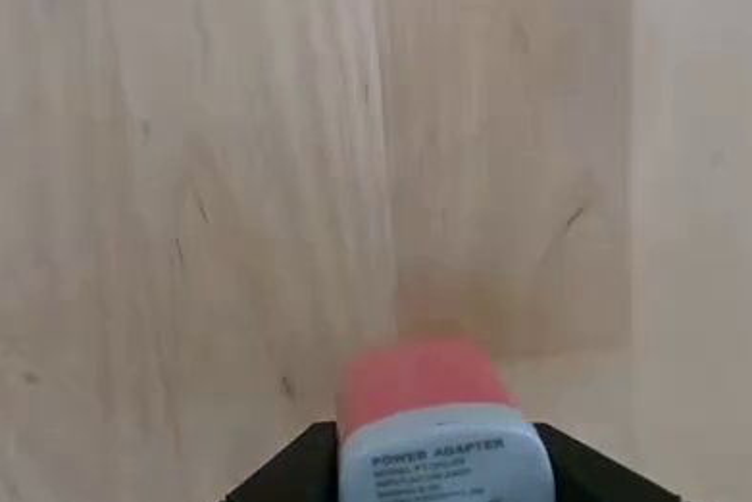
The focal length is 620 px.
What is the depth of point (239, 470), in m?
0.13
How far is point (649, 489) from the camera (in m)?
0.08
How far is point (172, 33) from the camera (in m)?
0.11
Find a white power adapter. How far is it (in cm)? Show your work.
Pixel: (447, 483)
Edge pixels: (340, 497), (552, 477)
Apparent size = sqrt((552 - 340)**2 + (497 - 477)**2) = 213 px
Actual size ~ 3.0 cm
Distance = focal length * actual size / apparent size = 620 * 3.0 / 213 = 8.7 cm
